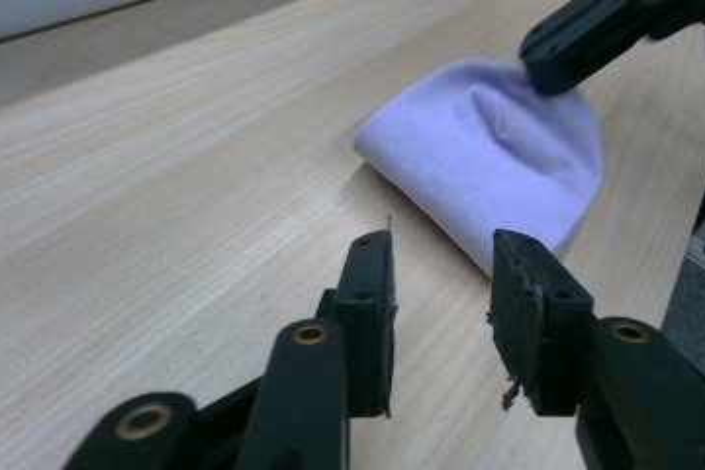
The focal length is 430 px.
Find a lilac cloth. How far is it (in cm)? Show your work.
Position in the image: (486, 147)
Opposite edges: (423, 80), (576, 224)
Size in the image = sqrt((576 - 423)**2 + (224 - 80)**2) = 210 px
Actual size ~ 8.4 cm
Depth = focal length * actual size / size in the image = 430 * 8.4 / 210 = 17.2 cm
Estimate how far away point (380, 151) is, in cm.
16.5
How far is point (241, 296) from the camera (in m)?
0.14
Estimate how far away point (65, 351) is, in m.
0.12
